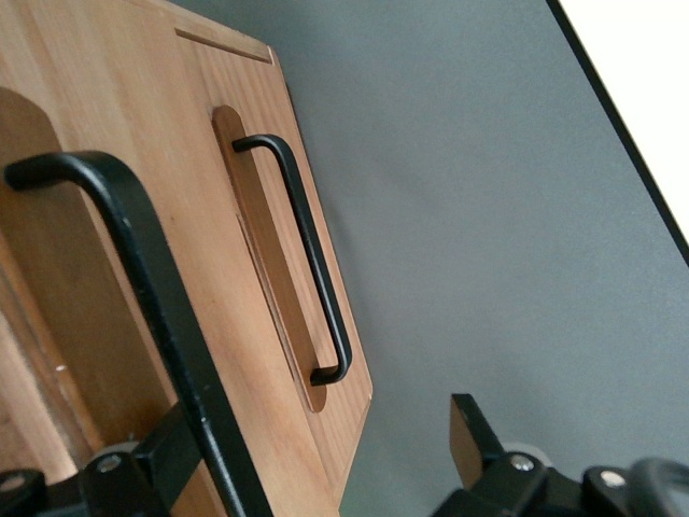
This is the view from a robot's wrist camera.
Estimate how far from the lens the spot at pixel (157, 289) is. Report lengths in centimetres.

10.2cm.

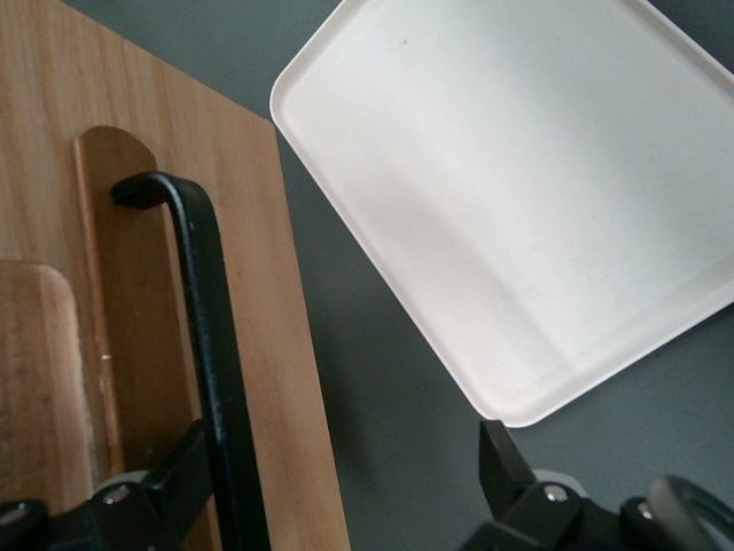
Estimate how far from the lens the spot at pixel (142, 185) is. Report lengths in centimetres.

13.4cm.

